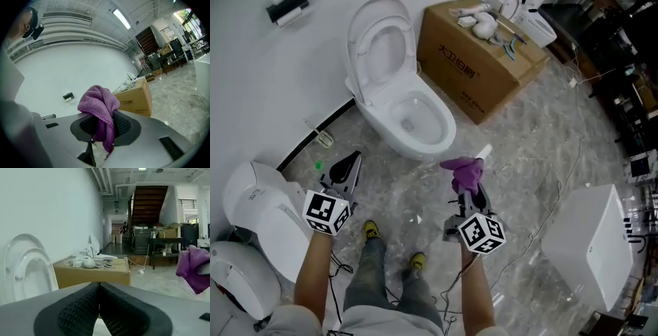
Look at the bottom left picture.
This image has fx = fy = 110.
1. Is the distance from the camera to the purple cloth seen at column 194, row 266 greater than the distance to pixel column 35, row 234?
No.
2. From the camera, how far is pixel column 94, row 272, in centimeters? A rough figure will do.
106 cm.
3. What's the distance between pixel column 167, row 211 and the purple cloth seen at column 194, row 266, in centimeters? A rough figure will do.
483 cm.
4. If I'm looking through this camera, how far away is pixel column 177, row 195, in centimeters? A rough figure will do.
332 cm.
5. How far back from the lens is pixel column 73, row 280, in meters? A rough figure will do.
1.10 m.
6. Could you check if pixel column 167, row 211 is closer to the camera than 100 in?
No.
